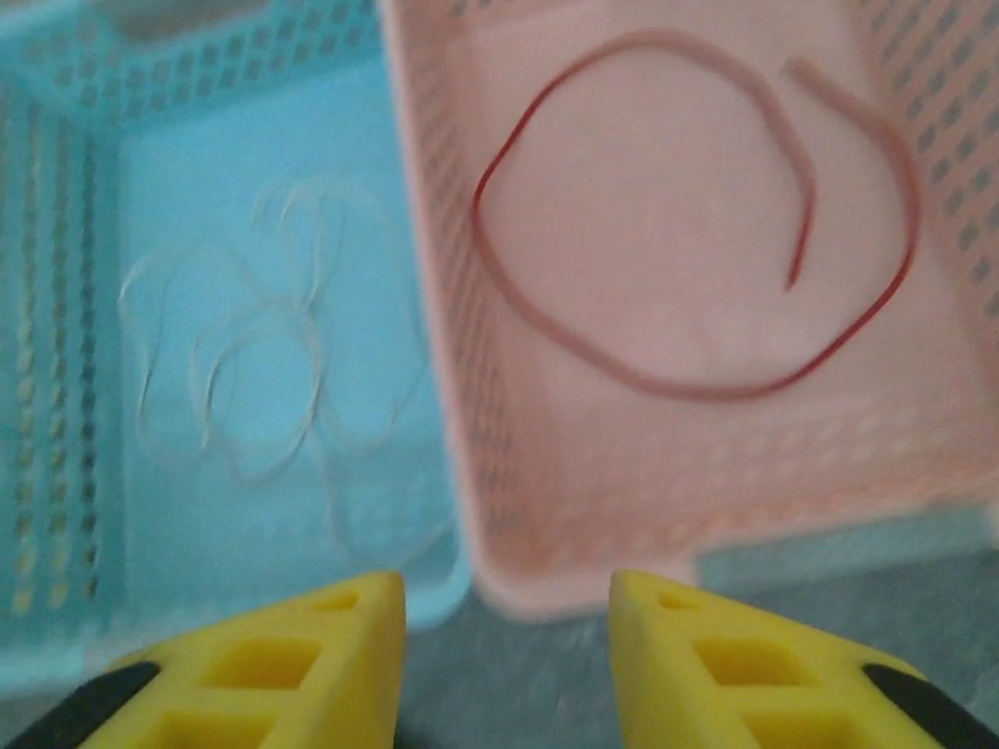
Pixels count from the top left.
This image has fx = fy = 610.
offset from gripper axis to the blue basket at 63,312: Left: 0.22 metres, down: 0.03 metres.
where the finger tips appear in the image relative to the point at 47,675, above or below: Above.
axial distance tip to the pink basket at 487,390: 0.15 metres.
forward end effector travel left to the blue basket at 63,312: 0.22 metres.
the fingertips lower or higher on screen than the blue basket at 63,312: Lower.
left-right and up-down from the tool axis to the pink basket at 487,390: Left: 0.01 metres, down: 0.04 metres.
